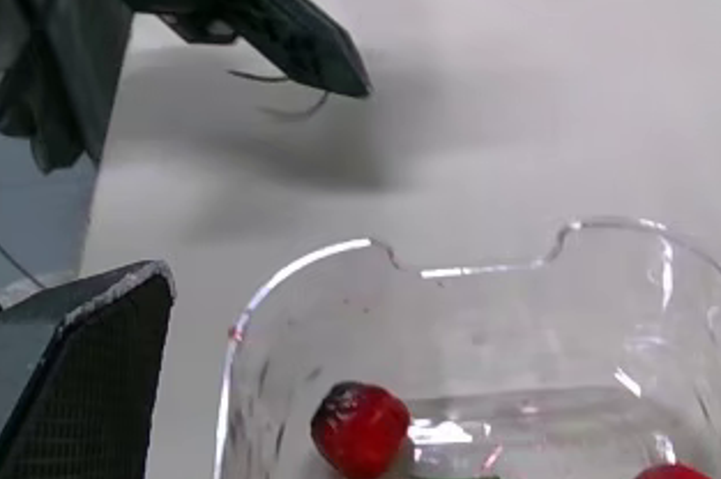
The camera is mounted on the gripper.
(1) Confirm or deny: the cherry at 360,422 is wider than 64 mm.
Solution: No
